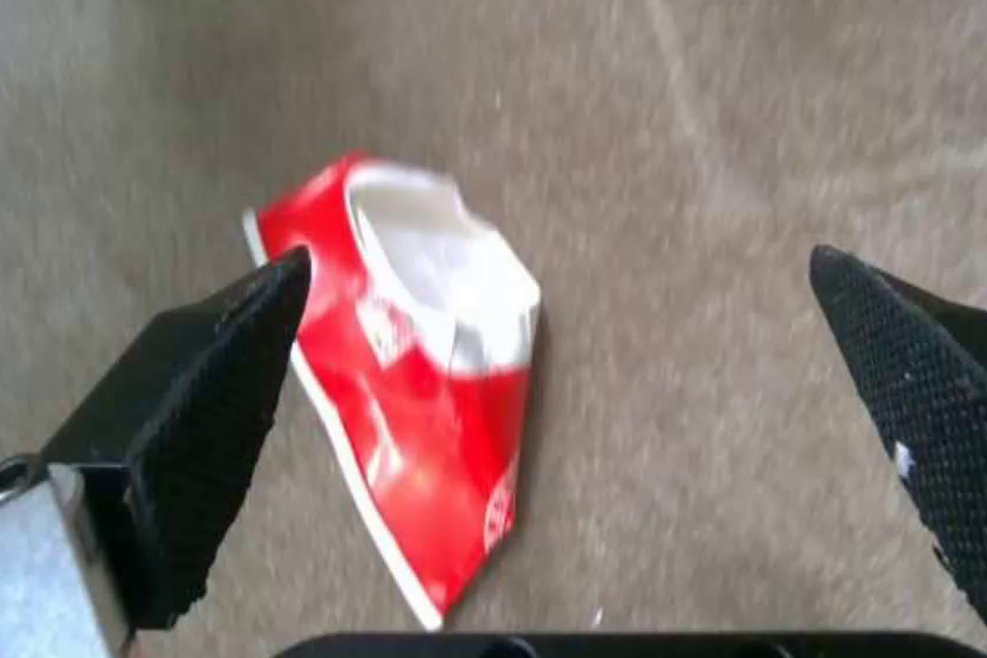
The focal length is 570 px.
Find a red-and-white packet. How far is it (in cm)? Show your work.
Pixel: (416, 336)
Opposite edges: (323, 423), (535, 327)
Apparent size = √((535 - 323)² + (423 - 327)²) = 233 px
True size ≈ 10.3 cm
Distance from the camera = focal length × true size / apparent size = 570 × 10.3 / 233 = 25.2 cm
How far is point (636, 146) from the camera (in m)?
0.325
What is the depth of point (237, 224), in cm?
29.5
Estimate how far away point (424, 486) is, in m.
0.248
